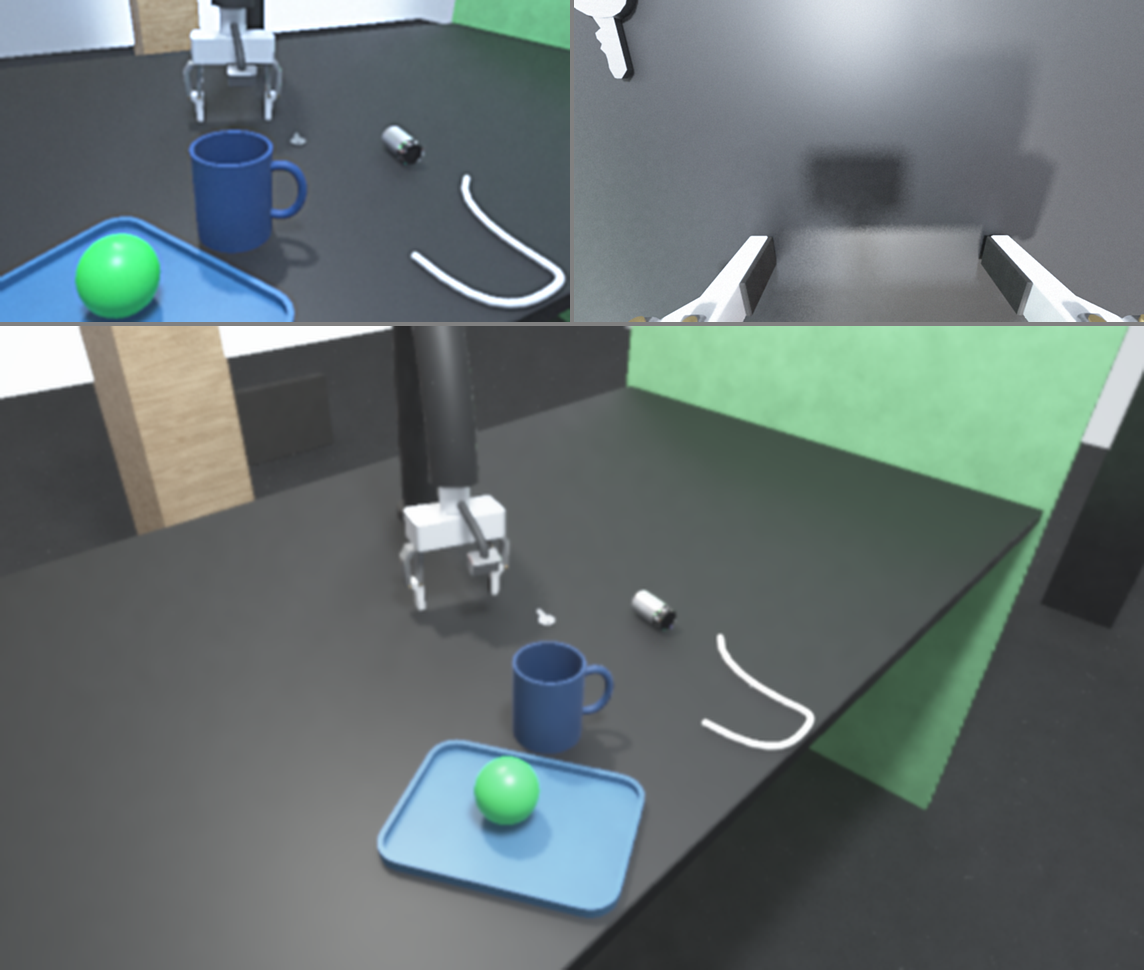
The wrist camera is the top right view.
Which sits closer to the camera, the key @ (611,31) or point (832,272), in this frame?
key @ (611,31)
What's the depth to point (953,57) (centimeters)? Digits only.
7.8
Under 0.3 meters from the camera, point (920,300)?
yes
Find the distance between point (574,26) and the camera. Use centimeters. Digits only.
7.3
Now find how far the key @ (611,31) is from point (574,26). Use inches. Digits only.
0.6
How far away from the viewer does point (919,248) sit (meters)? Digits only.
0.104
